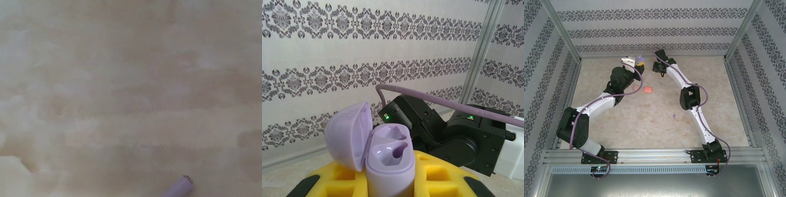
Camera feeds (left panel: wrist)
For this image, determine the depth of point (160,150). (in metres)
Answer:
roughly 0.124m
What is the distance between the camera and point (38,75)? (in metres)
Answer:
roughly 0.152m
does the camera sit more than 0.3m from point (163,96)
Answer:
no
How far into the scene is point (188,48), counting from the camera? (in metres)
Answer:
roughly 0.128m
Calculate the distance from point (239,46) to point (160,150). (in metres)
Answer:
roughly 0.051m
What's the length of the vector from point (38,75) to point (187,117)? (in metres)
Answer:
roughly 0.072m
Estimate the camera's range to point (239,46). (in metres)
Answer:
roughly 0.120m
How far is point (130,161) from me, looking through this camera? (in metres)
Answer:
roughly 0.128m
